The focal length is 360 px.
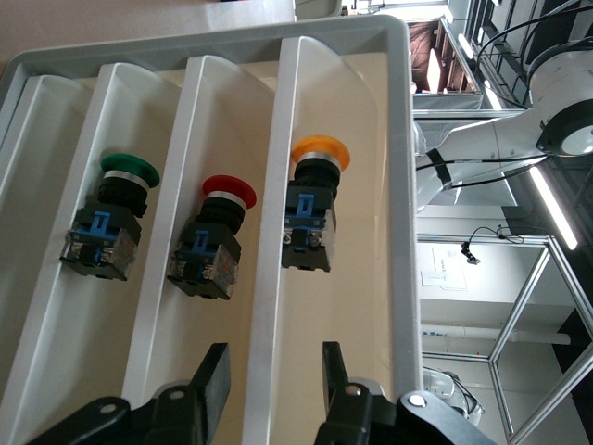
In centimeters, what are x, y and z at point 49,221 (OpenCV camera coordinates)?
(-18.2, -0.4, 25.9)

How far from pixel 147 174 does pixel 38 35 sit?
170 millimetres

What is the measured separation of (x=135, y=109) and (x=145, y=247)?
0.349ft

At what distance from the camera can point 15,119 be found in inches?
10.09

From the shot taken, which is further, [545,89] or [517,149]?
[517,149]

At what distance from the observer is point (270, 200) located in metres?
0.191

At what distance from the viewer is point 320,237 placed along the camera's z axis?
19.0 cm

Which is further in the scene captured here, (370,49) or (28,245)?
(28,245)

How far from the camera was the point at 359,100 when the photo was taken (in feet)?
0.772

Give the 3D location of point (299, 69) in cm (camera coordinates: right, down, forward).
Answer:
(0.0, -9.9, 22.5)

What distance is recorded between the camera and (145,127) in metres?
0.272

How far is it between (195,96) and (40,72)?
0.452ft

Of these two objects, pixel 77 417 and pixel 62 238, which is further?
pixel 62 238

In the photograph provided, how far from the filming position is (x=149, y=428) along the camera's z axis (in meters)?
0.101

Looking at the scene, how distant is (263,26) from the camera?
0.742 feet

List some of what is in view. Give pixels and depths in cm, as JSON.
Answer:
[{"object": "drawer", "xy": [398, 185], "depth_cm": 18.4}]

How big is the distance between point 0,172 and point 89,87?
87mm

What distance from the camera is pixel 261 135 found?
27.2 cm
